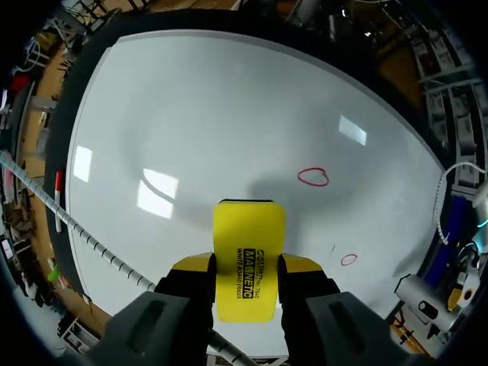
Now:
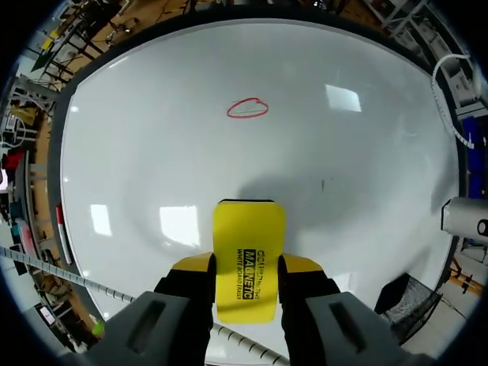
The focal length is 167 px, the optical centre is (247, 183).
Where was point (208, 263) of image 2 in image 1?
on the gripper
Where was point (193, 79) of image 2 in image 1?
[276, 120]
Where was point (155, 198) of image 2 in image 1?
[205, 223]
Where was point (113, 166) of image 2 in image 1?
[156, 172]
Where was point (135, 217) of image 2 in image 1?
[174, 231]
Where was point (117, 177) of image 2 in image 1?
[159, 185]
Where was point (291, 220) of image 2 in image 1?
hidden
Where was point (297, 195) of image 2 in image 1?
[317, 250]
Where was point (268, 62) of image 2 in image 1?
[341, 136]
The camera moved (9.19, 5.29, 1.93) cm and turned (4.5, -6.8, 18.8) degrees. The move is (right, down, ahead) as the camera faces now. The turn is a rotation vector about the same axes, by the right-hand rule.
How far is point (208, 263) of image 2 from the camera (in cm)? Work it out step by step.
In image 1: it moves with the camera, so can't triangulate
Depth by eye ≈ 8.4 cm
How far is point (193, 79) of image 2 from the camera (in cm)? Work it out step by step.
In image 1: (276, 120)
Lens distortion: too large to triangulate
Depth by eye ≈ 15.5 cm
